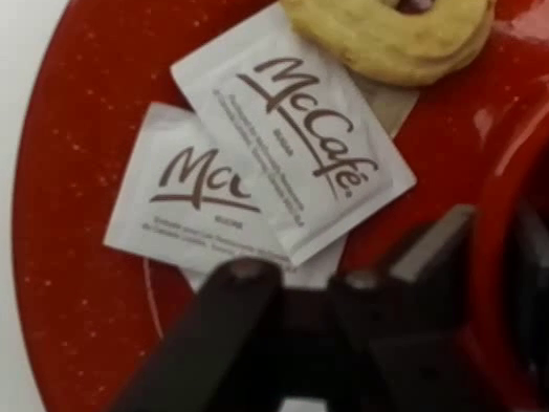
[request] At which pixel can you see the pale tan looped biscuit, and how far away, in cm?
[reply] (368, 15), 19.5 centimeters
